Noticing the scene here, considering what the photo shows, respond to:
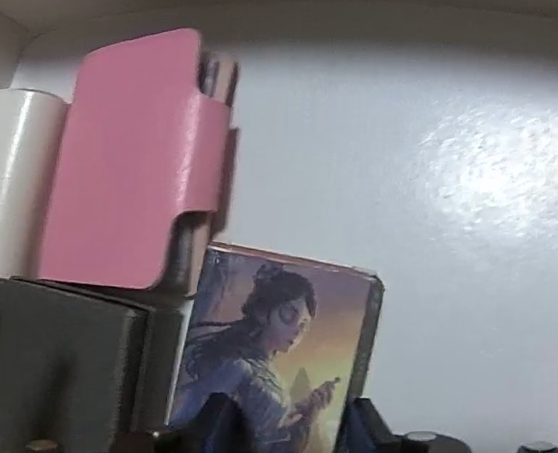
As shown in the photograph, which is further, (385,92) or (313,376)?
(385,92)

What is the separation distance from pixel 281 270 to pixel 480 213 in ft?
0.239

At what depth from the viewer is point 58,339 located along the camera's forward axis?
0.553 feet

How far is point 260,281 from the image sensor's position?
13.8 centimetres

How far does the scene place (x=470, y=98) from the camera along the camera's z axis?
17.4 centimetres

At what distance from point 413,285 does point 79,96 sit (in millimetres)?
139

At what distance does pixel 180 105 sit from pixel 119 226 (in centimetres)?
4.5

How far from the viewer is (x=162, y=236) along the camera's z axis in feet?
0.537

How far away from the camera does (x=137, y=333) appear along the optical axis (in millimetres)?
161

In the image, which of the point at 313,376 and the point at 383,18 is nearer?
the point at 313,376

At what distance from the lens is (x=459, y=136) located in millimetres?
173

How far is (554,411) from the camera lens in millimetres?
141

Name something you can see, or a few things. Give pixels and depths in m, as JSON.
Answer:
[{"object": "grey box", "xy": [56, 365], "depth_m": 0.167}, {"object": "box floor", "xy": [518, 228], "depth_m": 0.158}]

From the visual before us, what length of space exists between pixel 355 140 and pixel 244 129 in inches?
1.70

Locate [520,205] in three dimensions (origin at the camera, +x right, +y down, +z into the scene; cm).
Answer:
(7.9, -0.9, 16.0)

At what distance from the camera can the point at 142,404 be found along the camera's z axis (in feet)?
0.540

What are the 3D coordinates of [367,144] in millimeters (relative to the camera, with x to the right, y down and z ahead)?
(31, -29, 184)
